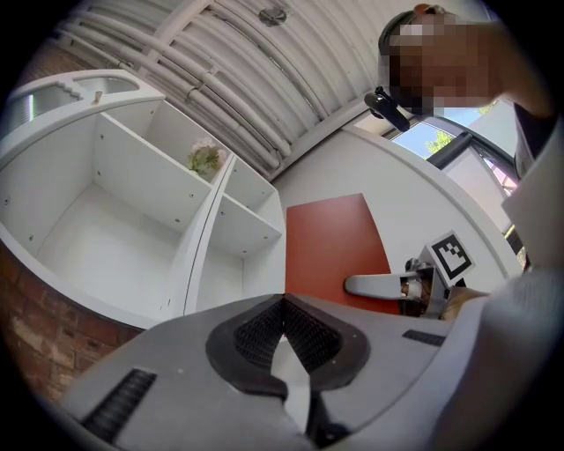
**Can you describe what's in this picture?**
A wide-angle view past a gripper shows white shelving with some flowers, a reddish-brown panel, another gripper with a black-and-white marker, and a person leaning in at the right.

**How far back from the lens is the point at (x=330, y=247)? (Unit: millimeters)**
~219 mm

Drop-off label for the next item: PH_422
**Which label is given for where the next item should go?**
PH_422

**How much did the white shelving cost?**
Can't tell from the photo.

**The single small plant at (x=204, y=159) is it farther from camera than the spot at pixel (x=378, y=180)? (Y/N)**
N

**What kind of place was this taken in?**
It's an indoor room with a brick wall, a ribbed ceiling with exposed pipes, and windows.

